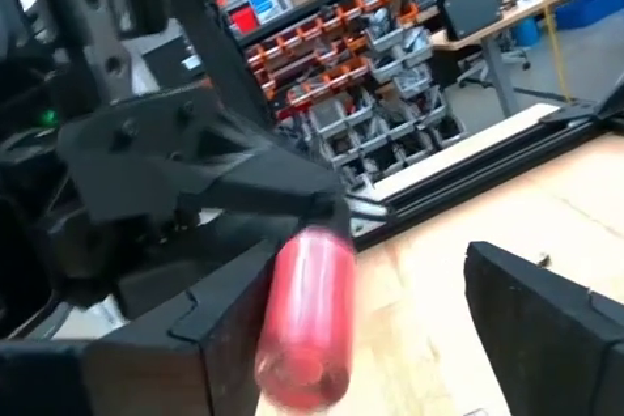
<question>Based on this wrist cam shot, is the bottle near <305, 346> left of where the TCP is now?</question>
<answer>yep</answer>
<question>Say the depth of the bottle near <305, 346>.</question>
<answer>7.4 cm</answer>
